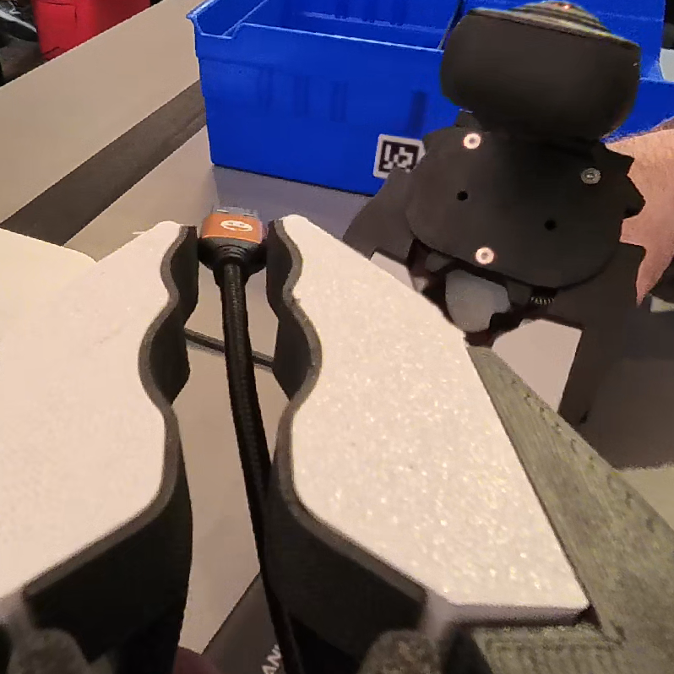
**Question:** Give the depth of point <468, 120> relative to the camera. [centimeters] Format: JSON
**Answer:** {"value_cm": 25.1}

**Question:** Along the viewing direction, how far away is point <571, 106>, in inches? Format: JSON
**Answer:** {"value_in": 6.5}

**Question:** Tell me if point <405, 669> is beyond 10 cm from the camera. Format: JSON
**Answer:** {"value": false}

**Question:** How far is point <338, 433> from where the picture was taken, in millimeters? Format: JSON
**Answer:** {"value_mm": 82}

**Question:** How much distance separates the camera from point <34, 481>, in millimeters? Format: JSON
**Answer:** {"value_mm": 71}

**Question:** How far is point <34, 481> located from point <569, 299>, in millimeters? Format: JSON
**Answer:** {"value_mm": 203}

